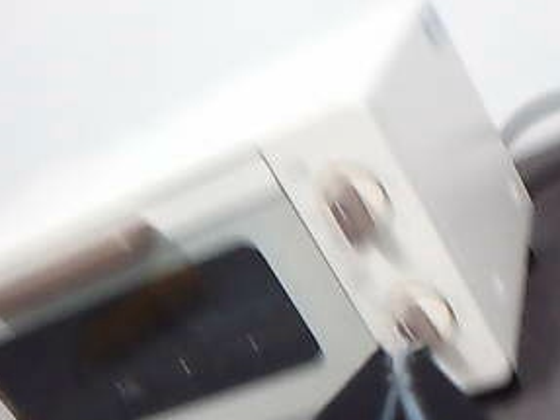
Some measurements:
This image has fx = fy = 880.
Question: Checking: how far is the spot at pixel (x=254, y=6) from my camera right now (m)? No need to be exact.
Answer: 0.83

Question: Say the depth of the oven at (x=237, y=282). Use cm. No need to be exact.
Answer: 50

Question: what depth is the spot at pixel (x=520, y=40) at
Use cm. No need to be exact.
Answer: 79

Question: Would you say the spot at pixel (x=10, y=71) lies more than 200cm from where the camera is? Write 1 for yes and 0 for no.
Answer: 0

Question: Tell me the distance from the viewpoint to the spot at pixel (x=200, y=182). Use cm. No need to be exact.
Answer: 48

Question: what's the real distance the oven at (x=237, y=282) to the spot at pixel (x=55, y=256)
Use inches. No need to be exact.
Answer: 4

